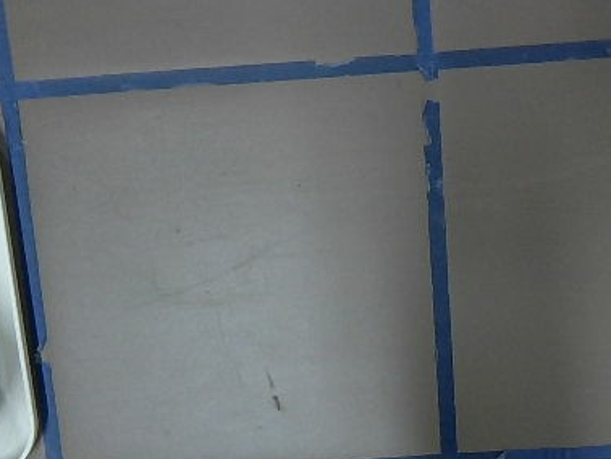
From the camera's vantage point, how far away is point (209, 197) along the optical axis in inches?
17.55

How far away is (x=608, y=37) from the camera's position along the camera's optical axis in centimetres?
41.8

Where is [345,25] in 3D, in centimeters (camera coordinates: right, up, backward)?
(2.3, 11.5, -43.0)

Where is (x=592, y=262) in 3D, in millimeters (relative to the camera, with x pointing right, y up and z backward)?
(169, -19, -431)

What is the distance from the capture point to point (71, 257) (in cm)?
45.6

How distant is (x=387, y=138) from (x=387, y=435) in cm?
18.0

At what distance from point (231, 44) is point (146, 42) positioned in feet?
0.16

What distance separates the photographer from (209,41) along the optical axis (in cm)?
43.7

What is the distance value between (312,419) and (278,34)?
8.96 inches

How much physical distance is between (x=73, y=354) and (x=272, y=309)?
0.12 meters

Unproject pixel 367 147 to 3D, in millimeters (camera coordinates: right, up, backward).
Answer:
(36, 47, -435)

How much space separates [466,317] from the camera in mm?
440

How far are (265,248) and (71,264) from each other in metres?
0.12

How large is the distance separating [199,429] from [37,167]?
0.596ft

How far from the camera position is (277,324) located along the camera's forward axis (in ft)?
1.48

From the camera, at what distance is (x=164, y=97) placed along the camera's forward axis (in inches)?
17.41

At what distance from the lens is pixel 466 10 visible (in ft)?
1.39

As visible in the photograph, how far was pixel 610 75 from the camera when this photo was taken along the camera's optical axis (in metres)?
0.42
